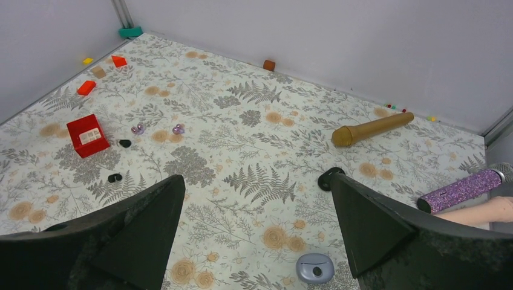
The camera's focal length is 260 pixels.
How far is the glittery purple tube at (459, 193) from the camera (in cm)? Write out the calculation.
Actual size ≈ 3.9 cm
Endpoints: (455, 182), (463, 201)
Apparent size = √((463 - 455)² + (201 - 182)²) = 21 px
Distance from the camera = focal length × actual size / apparent size = 260 × 3.9 / 21 = 48.3 cm
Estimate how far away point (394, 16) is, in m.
0.58
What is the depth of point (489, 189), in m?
0.53
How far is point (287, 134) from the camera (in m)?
0.65
